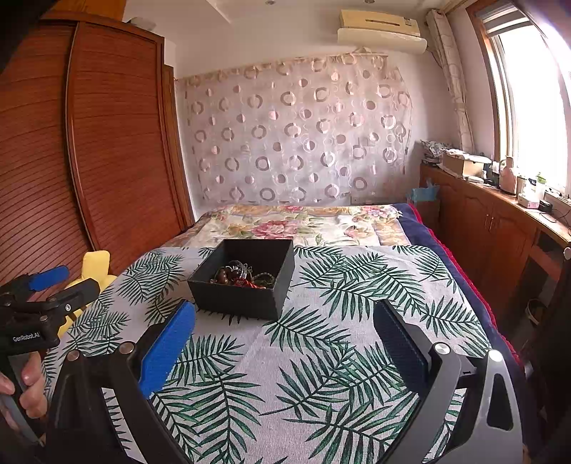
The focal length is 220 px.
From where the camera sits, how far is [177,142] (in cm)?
197.3

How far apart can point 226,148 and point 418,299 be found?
2.202 m

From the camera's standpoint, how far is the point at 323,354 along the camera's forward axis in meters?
0.223

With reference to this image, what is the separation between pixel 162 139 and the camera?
1130 millimetres

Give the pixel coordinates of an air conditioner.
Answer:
[382, 28]

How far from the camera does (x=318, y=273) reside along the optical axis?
1.193 feet

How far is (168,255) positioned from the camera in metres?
0.483

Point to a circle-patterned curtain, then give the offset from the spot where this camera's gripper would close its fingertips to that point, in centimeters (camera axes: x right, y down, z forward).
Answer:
(296,135), offset (11.0, -103.3, 179.0)

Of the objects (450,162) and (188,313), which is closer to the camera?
(188,313)

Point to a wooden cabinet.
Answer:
[492,221]

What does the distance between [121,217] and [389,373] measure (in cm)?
117.9

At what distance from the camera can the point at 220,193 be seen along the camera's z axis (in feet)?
7.469

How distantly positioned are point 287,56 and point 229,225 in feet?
5.647

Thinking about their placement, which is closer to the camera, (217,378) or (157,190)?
(217,378)

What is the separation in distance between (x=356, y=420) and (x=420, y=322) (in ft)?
0.507

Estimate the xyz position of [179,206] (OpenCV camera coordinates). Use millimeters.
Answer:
(-726, -236, 1388)

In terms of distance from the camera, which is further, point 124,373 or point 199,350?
point 199,350

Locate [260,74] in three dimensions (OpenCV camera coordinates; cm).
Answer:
(-22.8, -161.0, 167.1)

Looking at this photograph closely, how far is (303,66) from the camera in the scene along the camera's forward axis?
158.9cm

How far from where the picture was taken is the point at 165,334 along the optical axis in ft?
0.243
